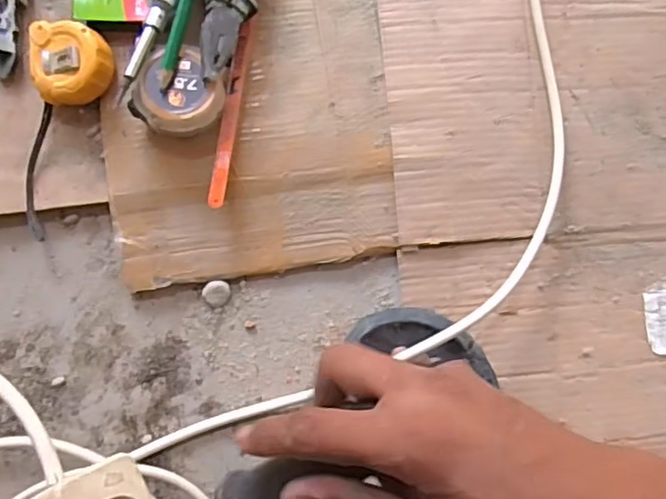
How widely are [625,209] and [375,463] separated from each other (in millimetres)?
451

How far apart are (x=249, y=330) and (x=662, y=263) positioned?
0.404 m

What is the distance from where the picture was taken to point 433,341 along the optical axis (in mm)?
531

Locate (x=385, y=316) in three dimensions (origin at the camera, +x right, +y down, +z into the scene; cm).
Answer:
(4.7, 5.9, 54.6)

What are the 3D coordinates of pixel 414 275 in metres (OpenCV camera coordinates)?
(0.078, 0.024, 0.579)

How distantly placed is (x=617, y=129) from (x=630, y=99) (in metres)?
0.032

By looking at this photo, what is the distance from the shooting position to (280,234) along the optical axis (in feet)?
1.813

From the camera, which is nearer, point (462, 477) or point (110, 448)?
point (462, 477)

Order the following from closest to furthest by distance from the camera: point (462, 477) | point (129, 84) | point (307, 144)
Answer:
point (462, 477)
point (129, 84)
point (307, 144)

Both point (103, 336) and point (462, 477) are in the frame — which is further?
point (103, 336)

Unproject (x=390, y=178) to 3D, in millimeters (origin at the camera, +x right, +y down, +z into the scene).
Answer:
(53, -66, 557)

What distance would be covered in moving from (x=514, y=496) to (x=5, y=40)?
53.9 centimetres

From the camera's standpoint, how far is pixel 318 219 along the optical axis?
0.557 metres

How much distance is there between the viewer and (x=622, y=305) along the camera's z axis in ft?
1.931

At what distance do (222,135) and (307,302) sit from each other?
16.9 centimetres

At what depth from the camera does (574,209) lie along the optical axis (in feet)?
1.885

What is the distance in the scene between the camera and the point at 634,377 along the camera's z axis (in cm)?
58.4

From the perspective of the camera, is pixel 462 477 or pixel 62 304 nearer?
pixel 462 477

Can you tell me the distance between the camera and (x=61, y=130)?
1.769 feet

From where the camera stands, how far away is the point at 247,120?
0.546 m

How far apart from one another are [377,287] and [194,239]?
6.80 inches

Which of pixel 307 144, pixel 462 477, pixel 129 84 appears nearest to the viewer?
pixel 462 477

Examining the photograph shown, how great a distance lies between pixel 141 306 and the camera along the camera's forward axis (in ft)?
1.833
